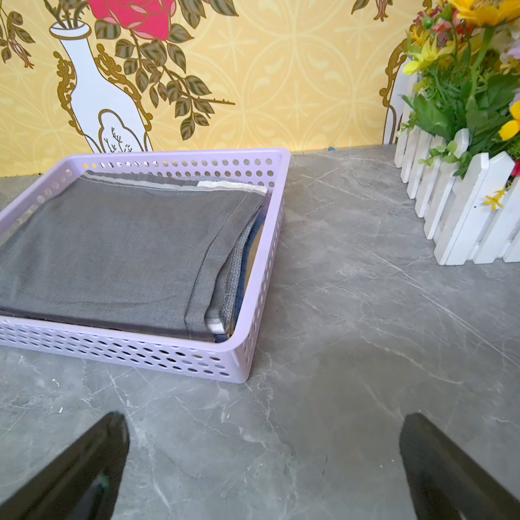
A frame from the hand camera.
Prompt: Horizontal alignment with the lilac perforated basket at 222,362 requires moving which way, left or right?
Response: left

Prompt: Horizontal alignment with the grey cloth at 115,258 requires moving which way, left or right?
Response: left

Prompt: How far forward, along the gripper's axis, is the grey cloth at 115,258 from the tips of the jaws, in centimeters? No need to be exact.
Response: 21

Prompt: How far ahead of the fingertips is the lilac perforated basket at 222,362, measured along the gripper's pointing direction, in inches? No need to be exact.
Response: 4

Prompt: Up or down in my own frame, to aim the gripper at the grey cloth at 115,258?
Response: down

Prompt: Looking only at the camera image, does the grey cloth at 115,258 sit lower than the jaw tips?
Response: no

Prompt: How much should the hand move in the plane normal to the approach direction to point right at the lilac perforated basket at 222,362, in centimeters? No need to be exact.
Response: left: 3 / down: 8

